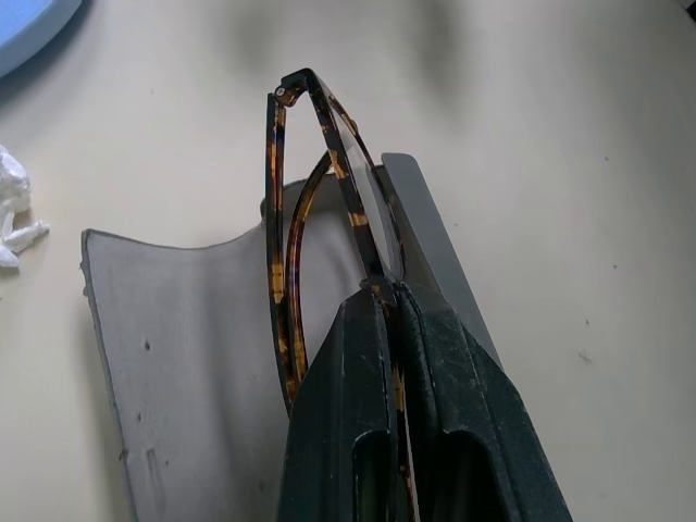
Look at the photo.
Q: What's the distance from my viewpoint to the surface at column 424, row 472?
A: Looks like 62 mm.
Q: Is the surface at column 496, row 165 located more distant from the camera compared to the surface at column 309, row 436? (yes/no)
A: yes
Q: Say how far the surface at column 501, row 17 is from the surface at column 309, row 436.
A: Somewhere around 205 mm.
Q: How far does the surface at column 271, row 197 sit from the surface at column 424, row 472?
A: My estimate is 79 mm.
